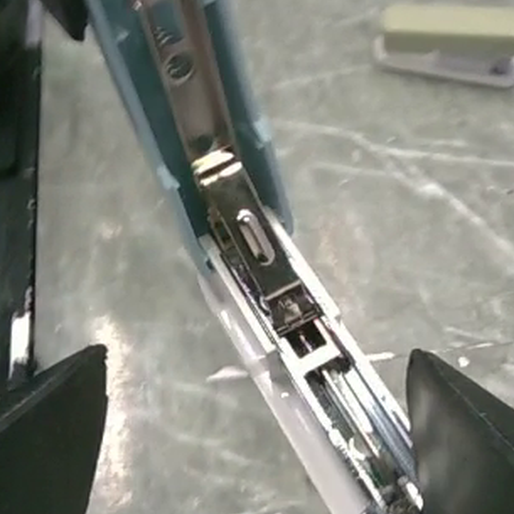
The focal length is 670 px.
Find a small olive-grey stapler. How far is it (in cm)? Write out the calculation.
Pixel: (454, 41)
Edges: (448, 79), (459, 6)
Size in the image = √((459 - 448)² + (79 - 6)²) = 74 px
Real size ≈ 5.0 cm
Distance from the camera = focal length · real size / size in the image = 670 · 5.0 / 74 = 45.3 cm
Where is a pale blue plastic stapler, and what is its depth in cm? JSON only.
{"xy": [206, 155], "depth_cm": 16.5}
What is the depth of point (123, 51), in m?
0.14
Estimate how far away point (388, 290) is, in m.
0.42
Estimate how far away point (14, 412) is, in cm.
10.5
